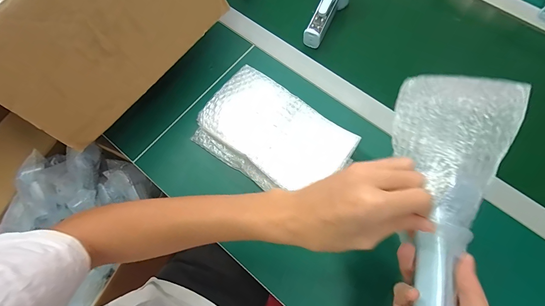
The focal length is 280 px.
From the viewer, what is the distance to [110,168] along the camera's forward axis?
2.541 feet

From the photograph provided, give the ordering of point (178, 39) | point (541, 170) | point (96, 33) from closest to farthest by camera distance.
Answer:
point (96, 33)
point (178, 39)
point (541, 170)

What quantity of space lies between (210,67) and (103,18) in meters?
0.17

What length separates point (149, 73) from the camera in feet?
1.34

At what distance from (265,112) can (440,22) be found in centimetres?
55.7

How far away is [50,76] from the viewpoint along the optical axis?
332 millimetres

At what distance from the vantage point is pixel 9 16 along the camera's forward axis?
0.945 ft

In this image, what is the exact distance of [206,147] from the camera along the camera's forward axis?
458mm

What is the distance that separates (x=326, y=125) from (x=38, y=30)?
364 mm

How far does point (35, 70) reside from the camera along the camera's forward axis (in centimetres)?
31.9

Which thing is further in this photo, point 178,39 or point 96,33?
point 178,39

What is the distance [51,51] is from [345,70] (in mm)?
673

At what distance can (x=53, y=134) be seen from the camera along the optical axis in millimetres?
356

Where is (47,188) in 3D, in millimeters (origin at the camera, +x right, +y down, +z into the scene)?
(-584, 93, 728)

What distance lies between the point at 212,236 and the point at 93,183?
2.151ft

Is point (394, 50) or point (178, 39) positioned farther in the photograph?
point (394, 50)

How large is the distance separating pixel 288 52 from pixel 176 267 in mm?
425

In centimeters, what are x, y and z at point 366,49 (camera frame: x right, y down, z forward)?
(25.0, -27.6, 76.7)

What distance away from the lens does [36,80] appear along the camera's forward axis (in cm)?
32.4

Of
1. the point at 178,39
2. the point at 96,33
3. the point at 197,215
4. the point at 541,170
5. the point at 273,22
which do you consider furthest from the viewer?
the point at 541,170

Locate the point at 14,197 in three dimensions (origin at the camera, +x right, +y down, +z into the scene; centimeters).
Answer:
(-68.5, 11.9, 74.3)

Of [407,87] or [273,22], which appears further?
[273,22]

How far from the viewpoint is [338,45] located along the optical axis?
75.9 cm
